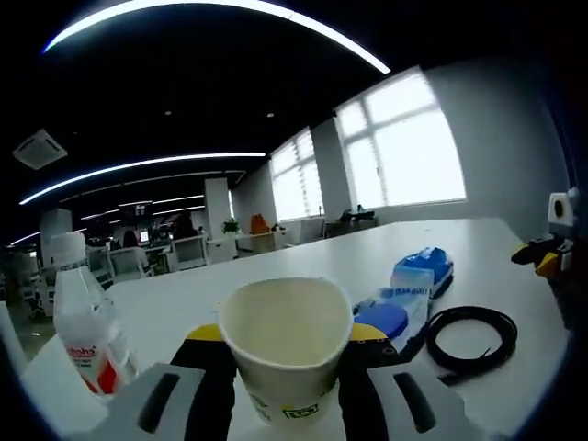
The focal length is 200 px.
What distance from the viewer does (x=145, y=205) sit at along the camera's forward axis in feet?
8.81

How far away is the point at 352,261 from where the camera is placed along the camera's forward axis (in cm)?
62.0

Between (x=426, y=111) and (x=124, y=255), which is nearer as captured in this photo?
(x=426, y=111)

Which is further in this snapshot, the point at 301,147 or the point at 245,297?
the point at 301,147

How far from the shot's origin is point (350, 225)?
2.50 m

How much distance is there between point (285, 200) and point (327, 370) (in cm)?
480.0

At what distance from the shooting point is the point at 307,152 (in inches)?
148.60

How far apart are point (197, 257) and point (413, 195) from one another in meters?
2.90

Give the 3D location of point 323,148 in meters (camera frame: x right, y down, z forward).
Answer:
(0.622, -1.557, 3.271)

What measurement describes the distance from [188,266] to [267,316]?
2556 millimetres

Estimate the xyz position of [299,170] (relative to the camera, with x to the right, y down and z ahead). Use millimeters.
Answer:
(206, -1393, 4122)

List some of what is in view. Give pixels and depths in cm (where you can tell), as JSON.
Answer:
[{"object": "black cable coil", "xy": [471, 335]}, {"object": "blue pouch", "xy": [424, 264], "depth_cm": 28.2}, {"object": "water bottle", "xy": [84, 317]}, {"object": "paper cup", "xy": [287, 344]}]

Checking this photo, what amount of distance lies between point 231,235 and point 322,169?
2141 mm

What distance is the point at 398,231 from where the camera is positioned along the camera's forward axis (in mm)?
1115

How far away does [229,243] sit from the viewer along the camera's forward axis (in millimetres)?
3238

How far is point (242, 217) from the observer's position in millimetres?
6104

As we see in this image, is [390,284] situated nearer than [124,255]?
Yes

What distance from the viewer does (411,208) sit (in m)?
2.09
